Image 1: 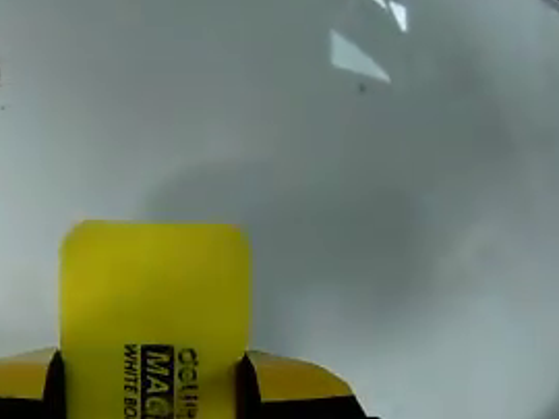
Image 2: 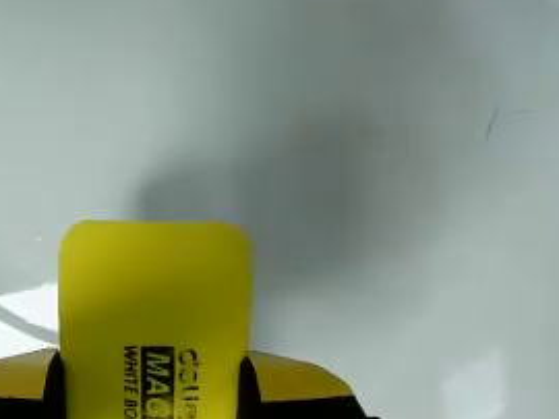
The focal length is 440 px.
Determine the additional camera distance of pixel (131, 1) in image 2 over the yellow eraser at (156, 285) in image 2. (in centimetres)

That's about 7.4 cm.

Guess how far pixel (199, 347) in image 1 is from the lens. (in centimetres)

Approximately 9.5 cm.

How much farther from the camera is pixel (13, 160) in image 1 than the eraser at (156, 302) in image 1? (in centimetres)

5.7 cm.

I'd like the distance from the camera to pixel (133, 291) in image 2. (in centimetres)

It's 9.4 cm away.

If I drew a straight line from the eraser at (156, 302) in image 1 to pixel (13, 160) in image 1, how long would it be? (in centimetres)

Close to 10.4 cm.

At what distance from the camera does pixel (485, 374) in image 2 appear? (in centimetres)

Roughly 22.5 cm from the viewpoint.

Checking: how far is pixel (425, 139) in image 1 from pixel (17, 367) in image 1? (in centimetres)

Around 21.4 cm, point to point.

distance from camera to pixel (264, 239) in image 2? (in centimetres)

Pixel (264, 239) in image 2 sits about 18.6 cm away.

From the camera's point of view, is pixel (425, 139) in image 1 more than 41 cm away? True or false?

False

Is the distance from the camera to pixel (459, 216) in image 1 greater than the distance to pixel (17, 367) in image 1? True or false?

True

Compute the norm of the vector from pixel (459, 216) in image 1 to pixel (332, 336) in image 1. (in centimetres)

They're about 10.0 cm apart.

